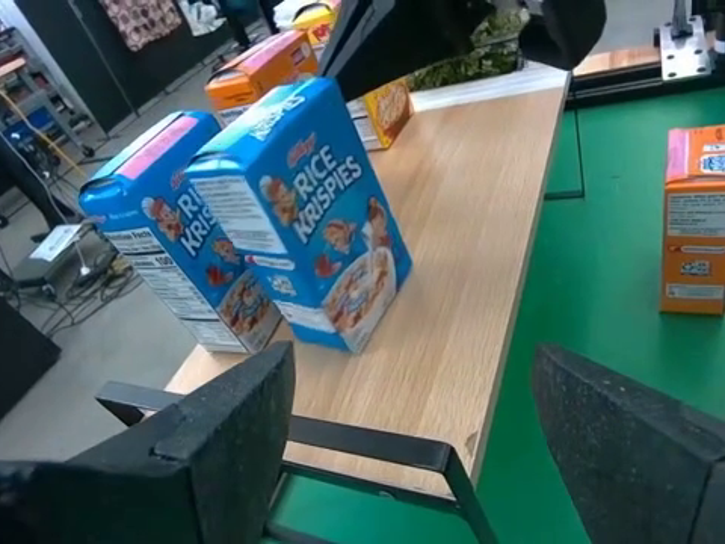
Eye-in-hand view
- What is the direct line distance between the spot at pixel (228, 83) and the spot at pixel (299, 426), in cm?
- 21.8 centimetres
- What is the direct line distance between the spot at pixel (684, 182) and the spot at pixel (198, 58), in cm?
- 592.8 centimetres
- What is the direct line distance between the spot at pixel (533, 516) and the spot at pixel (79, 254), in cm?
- 320.3 centimetres
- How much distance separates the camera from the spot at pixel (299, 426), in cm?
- 19.8 centimetres
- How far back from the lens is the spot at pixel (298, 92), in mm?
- 227 millimetres
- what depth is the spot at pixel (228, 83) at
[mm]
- 306 millimetres
